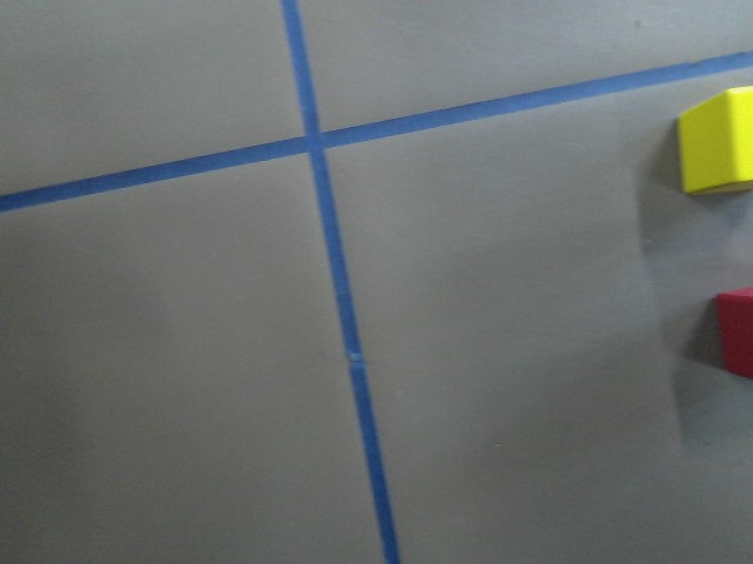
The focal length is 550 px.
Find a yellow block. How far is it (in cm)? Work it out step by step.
Position in the image: (714, 129)
Edges: (715, 96), (715, 192)
Apparent size = 192 - 96 = 96 px
Real size ~ 5.4 cm
Depth = focal length * real size / apparent size = 550 * 5.4 / 96 = 30.9 cm
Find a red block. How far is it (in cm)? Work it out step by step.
Position in the image: (733, 304)
Edges: (734, 290), (734, 373)
Apparent size = 373 - 290 = 83 px
Real size ~ 5.2 cm
Depth = focal length * real size / apparent size = 550 * 5.2 / 83 = 34.5 cm
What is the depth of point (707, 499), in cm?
34.9
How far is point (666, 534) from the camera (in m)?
0.348
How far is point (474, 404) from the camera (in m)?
0.339
